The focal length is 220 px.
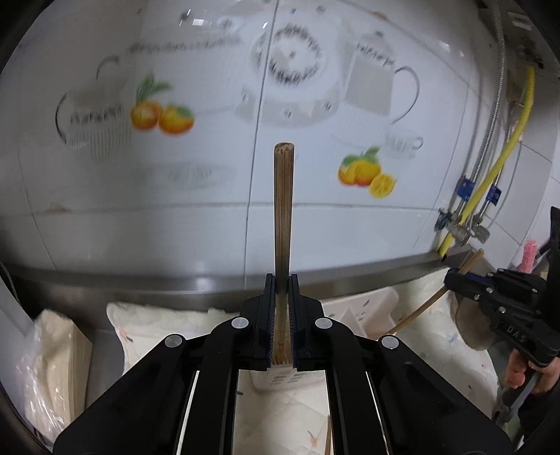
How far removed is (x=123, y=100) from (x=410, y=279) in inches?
21.69

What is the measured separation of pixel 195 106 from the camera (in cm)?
16.2

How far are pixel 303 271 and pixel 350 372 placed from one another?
0.27 meters

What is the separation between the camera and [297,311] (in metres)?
0.09

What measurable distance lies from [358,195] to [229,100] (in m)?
0.19

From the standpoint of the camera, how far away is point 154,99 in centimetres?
14.5

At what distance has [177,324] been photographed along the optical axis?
0.787 ft

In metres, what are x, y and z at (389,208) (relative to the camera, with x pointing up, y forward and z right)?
(0.026, 0.296, 0.161)

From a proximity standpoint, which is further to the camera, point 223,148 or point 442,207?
point 442,207

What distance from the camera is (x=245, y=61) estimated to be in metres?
0.15

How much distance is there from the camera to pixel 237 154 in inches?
7.86

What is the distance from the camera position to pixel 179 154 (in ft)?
0.60

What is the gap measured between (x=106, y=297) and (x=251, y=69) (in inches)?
12.95

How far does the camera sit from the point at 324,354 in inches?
2.49

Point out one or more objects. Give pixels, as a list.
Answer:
- wooden chopstick [282,210]

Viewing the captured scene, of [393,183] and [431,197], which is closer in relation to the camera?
[393,183]

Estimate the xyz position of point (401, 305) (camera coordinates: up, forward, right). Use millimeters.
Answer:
(-171, 393, 260)

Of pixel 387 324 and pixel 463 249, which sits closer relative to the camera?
pixel 387 324
